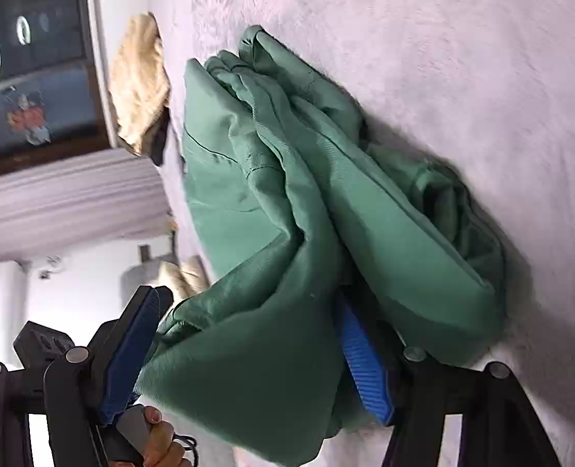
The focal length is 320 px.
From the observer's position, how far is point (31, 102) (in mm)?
1466

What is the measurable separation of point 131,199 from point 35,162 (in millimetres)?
819

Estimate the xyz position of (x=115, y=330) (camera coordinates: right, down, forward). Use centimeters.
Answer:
(-4.9, 3.0, 8.1)

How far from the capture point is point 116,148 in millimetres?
1890

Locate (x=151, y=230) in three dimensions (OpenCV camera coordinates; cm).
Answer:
(-111.8, -1.3, 244.8)

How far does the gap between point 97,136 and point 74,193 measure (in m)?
0.456

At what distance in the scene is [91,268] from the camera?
2128 millimetres

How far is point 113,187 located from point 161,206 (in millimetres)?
428

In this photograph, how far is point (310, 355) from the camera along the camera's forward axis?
114 millimetres

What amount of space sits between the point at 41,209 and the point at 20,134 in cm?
58.5

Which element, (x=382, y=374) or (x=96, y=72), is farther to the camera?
(x=96, y=72)

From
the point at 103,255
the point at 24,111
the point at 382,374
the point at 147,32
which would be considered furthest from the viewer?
the point at 103,255

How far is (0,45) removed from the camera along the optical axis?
1056mm

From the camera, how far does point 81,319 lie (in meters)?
1.817

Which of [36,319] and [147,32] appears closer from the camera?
[147,32]

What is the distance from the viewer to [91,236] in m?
2.178

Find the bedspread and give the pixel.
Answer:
(484,13)

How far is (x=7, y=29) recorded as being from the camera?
101.7 cm
